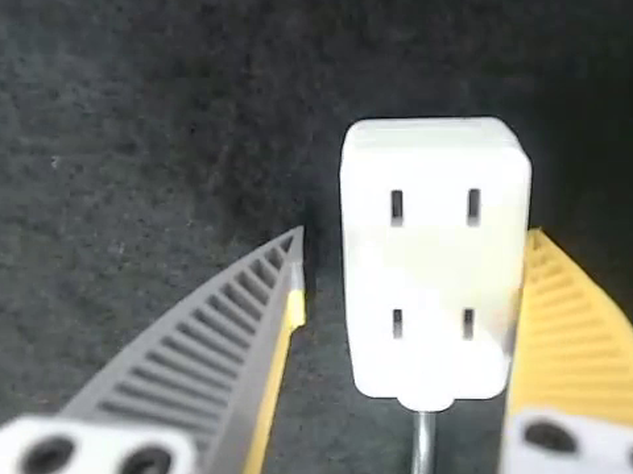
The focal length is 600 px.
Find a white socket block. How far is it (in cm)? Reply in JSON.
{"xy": [435, 188], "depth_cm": 9.6}
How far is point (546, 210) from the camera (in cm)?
11.7
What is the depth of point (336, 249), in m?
0.123
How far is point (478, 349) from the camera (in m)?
0.107
